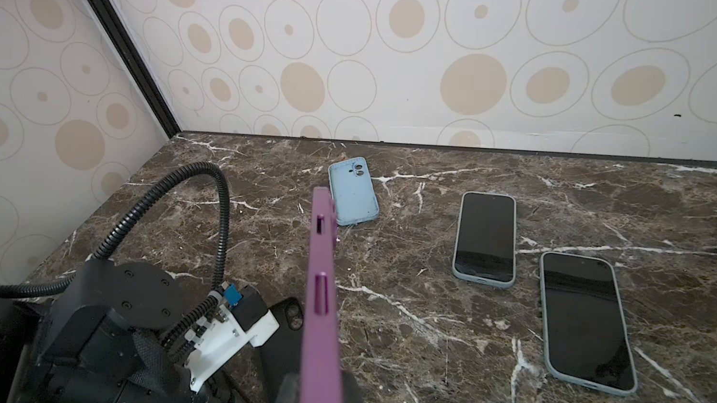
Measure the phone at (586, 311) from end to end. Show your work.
True size ≈ 14.7 cm
Edge pixels: (583, 256), (591, 387)
Apparent size = sqrt((591 - 583)^2 + (387 - 256)^2) = 131 px
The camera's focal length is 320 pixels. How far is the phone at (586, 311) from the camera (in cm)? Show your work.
Distance from the camera = focal length * true size / apparent size = 320 * 14.7 / 131 = 35.9 cm
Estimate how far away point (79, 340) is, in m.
0.202
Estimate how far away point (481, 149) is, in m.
0.601
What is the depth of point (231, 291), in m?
0.310
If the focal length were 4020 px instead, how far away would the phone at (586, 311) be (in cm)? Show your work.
Distance from the camera = focal length * true size / apparent size = 4020 * 14.7 / 131 = 451.1 cm
